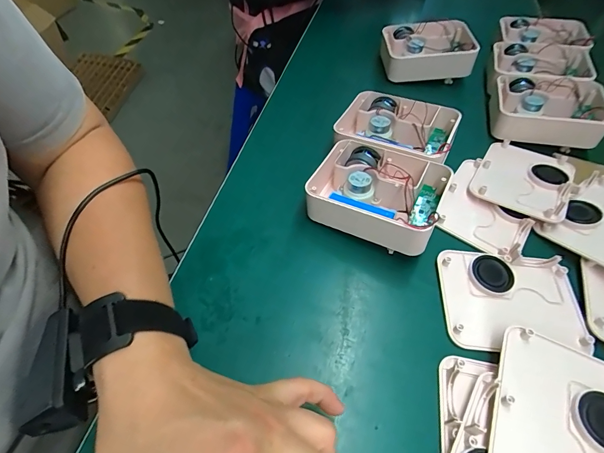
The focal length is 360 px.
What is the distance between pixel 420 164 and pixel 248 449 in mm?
303

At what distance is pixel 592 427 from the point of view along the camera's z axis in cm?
24.8

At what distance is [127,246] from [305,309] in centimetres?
15.7

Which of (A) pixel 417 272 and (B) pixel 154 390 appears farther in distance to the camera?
(A) pixel 417 272

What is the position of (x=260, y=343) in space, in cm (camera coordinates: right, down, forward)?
(-3.6, 10.0, 30.4)

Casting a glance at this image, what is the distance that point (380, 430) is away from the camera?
0.881ft

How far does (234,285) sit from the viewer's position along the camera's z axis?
33.0cm

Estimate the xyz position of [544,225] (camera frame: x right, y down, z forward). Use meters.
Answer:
(0.256, -0.001, 0.377)

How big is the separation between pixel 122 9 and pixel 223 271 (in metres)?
2.230

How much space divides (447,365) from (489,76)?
0.438 m

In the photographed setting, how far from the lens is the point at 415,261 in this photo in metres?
0.354

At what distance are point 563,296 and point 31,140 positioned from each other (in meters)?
0.465

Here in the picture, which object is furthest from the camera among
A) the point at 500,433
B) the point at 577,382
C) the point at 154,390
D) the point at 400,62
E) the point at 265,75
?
the point at 265,75

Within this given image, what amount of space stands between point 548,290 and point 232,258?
305 millimetres

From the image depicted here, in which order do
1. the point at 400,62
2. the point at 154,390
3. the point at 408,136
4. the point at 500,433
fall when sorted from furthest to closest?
1. the point at 400,62
2. the point at 408,136
3. the point at 500,433
4. the point at 154,390

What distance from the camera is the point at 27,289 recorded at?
24.7 cm

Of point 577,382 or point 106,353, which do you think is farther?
point 577,382

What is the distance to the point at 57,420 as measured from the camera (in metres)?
0.205

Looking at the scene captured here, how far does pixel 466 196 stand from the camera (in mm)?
411

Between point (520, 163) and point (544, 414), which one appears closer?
point (544, 414)

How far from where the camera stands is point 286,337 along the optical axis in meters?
0.307

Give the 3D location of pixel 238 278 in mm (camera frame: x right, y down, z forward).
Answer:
(-59, 49, 335)

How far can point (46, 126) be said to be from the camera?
0.252 metres
